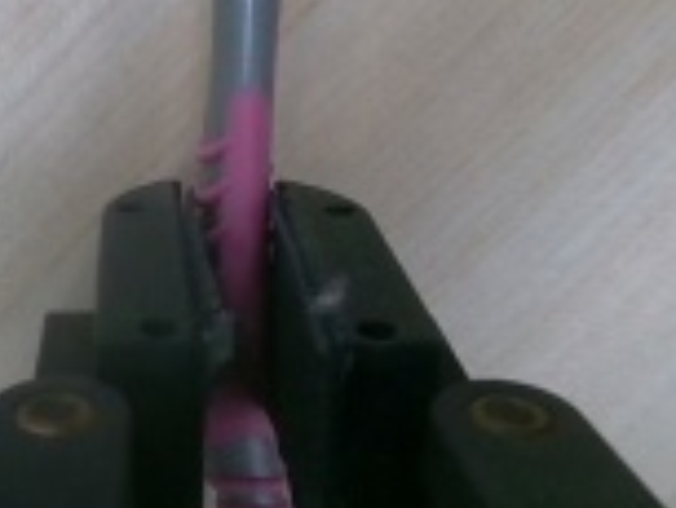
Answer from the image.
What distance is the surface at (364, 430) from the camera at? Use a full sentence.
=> From the viewpoint of this photo, the surface at (364, 430) is 7.9 cm away.
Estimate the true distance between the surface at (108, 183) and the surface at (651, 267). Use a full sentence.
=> As the crow flies, the surface at (108, 183) to the surface at (651, 267) is 7.2 cm.
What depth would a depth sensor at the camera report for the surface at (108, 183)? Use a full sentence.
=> Looking through the camera, the surface at (108, 183) is about 11.3 cm away.
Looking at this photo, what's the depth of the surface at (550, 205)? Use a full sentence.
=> From where the picture was taken, the surface at (550, 205) is about 13.1 cm away.
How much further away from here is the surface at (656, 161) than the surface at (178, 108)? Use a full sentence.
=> The depth of the surface at (656, 161) exceeds that of the surface at (178, 108) by 2.1 cm.
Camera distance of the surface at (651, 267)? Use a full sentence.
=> The distance from the camera to the surface at (651, 267) comes out to 13.7 cm.
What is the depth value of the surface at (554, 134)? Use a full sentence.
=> The range from the camera to the surface at (554, 134) is 13.0 cm.
